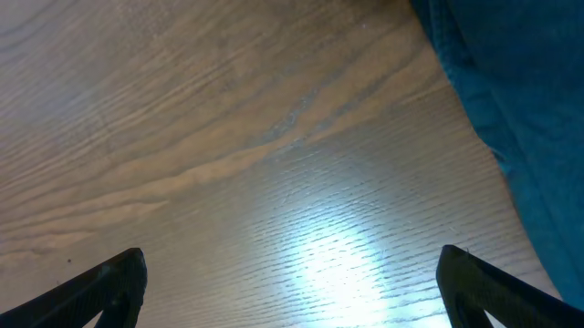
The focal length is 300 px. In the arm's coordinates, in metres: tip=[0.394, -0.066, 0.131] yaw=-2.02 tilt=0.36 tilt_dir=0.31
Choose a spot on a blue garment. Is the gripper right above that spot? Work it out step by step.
Blue garment: pixel (507, 42)
Going straight down, the gripper lands at: (336, 178)
Error right in the image ≈ 0.098 m
Error up in the image ≈ 0.092 m
Image right, in the arm's axes = (cos(yaw), sin(yaw)) = (cos(-2.02), sin(-2.02)) = (-0.434, -0.901)
Image up, in the arm's axes = (-sin(yaw), cos(yaw)) = (0.901, -0.434)
Move = error right * image right + error up * image up = 0.098 * (-0.434, -0.901) + 0.092 * (0.901, -0.434) = (0.040, -0.128) m
Target = tip + move = (0.394, -0.066) + (0.040, -0.128) = (0.434, -0.194) m
Length of the move = sqrt(0.040^2 + (-0.128)^2) = 0.134 m
Lined up (within 0.02 m)? 0.134 >= 0.02, so no
